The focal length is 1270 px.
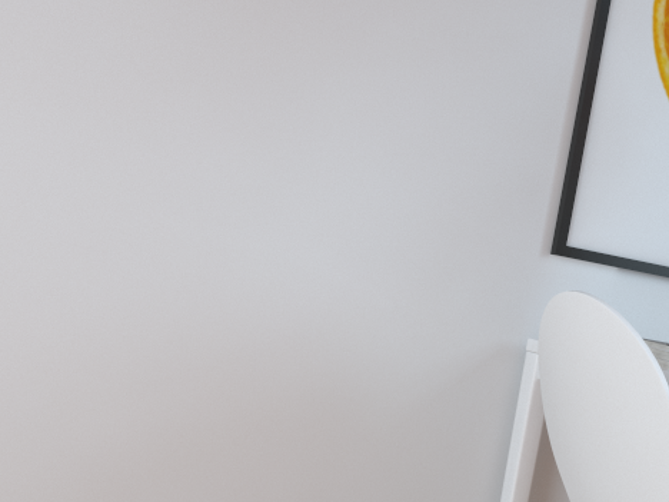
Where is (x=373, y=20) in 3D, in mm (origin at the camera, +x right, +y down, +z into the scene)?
(69, -403, 2217)

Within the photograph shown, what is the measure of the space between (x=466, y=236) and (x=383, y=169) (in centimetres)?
21

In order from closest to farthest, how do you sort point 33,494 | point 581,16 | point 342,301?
point 33,494, point 342,301, point 581,16

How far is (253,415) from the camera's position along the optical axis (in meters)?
2.18

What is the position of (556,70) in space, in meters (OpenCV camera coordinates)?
(0.42, -0.34, 2.36)

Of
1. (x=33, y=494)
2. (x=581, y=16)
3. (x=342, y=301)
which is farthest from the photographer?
(x=581, y=16)

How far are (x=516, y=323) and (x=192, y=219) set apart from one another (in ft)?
2.15

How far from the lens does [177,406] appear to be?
2128 millimetres

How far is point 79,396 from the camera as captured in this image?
2.07 m

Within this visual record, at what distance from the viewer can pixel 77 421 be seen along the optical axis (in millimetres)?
2068

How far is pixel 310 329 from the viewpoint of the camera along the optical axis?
2.21 m

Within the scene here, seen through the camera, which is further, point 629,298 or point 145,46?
point 629,298

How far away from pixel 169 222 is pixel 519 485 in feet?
2.63

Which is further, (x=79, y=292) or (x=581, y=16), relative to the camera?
(x=581, y=16)

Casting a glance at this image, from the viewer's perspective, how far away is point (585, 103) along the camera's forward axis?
93.3 inches

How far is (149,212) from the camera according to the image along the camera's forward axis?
6.86ft

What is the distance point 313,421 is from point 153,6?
0.76m

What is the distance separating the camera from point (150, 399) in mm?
2110

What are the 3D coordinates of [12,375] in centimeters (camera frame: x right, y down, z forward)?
(-51, 20, 202)

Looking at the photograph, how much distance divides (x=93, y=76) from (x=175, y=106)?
0.46ft

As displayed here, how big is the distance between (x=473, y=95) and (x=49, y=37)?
0.76 meters

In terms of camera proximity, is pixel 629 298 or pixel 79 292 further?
pixel 629 298

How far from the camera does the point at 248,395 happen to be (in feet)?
7.13
